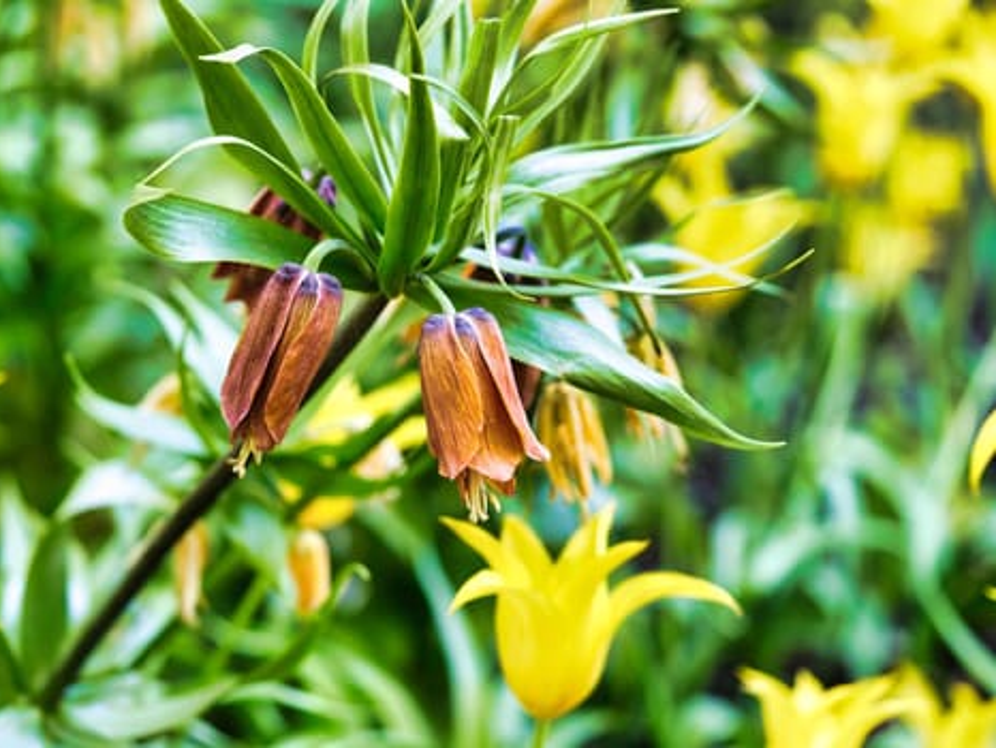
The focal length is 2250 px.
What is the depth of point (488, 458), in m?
0.578
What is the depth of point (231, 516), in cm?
75.5
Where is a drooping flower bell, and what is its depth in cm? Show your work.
Position in the image: (473, 407)
Edges: (454, 315), (496, 507)
Apparent size = √((496 − 454)² + (507 − 315)²) = 197 px
Real size ≈ 5.0 cm
Depth = focal length × real size ÷ apparent size = 2250 × 5.0 ÷ 197 = 57.1 cm
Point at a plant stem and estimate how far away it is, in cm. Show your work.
Position in the image: (184, 522)
Edges: (39, 702), (377, 295)
Apparent size = √((377 − 39)² + (702 − 295)²) = 529 px
Real size ≈ 16.1 cm
Depth = focal length × real size ÷ apparent size = 2250 × 16.1 ÷ 529 = 68.5 cm
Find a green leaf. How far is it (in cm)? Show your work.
Position in the image: (595, 364)
Edges: (441, 278), (779, 445)
Apparent size = √((779 − 441)² + (445 − 278)²) = 377 px
Real size ≈ 9.9 cm
Depth = focal length × real size ÷ apparent size = 2250 × 9.9 ÷ 377 = 59.1 cm
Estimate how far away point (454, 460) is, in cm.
57.4
